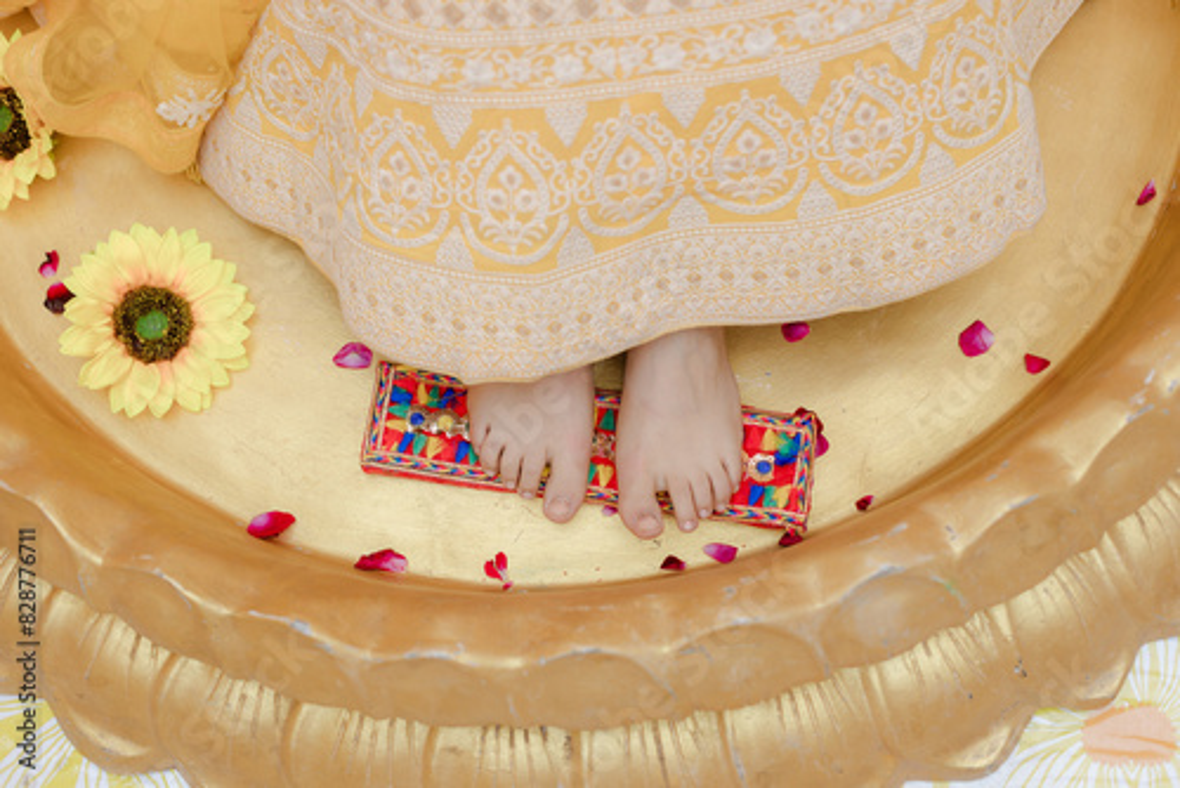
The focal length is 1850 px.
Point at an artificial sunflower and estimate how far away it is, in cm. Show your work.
Pixel: (156, 322)
Opposite edges: (100, 244), (211, 399)
Size in pixels = sqrt((211 - 100)^2 + (399 - 244)^2) = 191 px
True size ≈ 13.5 cm
Depth = focal length * true size / size in pixels = 1850 * 13.5 / 191 = 130.8 cm
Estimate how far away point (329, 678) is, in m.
1.177
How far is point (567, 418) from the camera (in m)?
1.245
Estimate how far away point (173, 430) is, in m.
1.321
